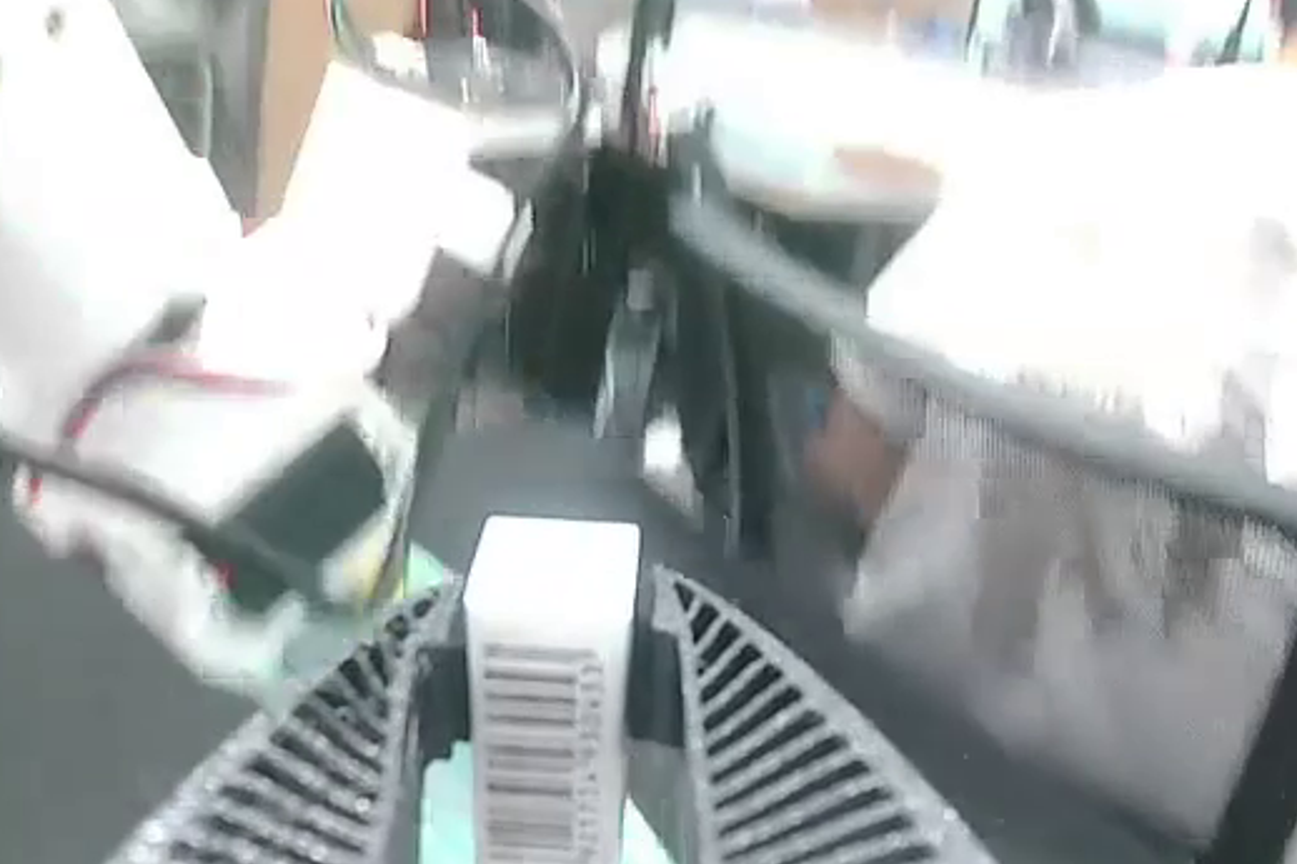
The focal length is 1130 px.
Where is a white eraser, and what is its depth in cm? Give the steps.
Position in the image: (549, 742)
Opposite edges: (475, 770), (624, 780)
Span in the image = sqrt((624 - 475)**2 + (780 - 770)**2) = 149 px
True span ~ 1.7 cm
Depth = focal length * true span / span in the image = 1130 * 1.7 / 149 = 12.9 cm
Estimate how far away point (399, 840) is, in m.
0.09
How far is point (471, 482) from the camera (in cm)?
72.2
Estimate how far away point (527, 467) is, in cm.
75.7
